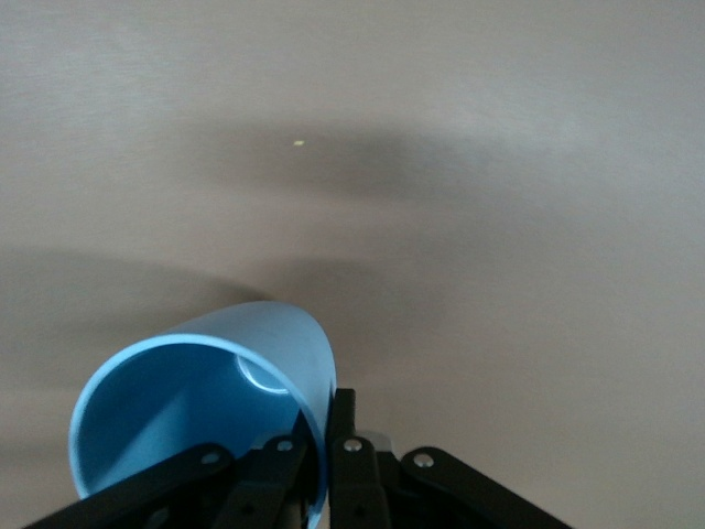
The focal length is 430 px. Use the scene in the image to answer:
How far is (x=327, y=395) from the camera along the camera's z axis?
6.08 inches

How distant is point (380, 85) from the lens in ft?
0.711

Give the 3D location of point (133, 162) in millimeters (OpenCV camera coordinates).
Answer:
(-105, -50, 200)

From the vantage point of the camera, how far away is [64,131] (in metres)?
0.189

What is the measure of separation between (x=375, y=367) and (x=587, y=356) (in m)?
0.168

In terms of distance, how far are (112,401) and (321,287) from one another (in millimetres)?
121

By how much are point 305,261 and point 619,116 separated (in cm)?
21.0

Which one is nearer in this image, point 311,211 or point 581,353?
point 311,211

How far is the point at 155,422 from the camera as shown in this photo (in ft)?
0.557

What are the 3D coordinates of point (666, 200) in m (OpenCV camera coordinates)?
(0.212, -0.047, 0.289)

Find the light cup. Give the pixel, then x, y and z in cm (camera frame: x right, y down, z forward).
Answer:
(188, 409), at (-7.4, 6.2, 18.8)

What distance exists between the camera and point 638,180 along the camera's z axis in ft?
0.909

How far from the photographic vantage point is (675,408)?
365 mm

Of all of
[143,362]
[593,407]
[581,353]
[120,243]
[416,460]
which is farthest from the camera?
[593,407]

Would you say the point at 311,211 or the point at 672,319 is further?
the point at 672,319

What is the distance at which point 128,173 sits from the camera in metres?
0.200

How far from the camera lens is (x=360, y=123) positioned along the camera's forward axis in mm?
220

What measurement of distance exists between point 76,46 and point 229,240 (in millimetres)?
105
